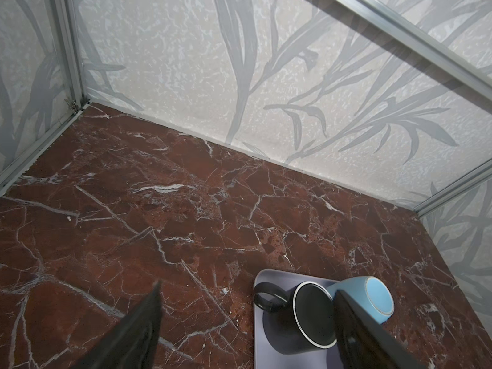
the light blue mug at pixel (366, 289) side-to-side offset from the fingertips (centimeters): right by 19.9
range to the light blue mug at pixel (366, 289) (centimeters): 34.5
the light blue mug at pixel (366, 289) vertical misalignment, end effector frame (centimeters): down by 21.5
